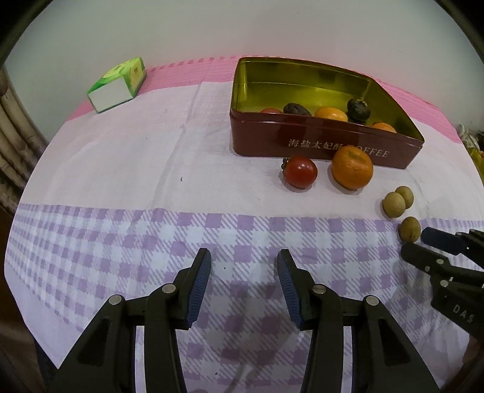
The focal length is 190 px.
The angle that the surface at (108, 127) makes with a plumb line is 90°.
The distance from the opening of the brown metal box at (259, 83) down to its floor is 2in.
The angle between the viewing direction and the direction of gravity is 30°.
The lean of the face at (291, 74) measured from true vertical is 0°.
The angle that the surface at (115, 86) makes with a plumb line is 2°.
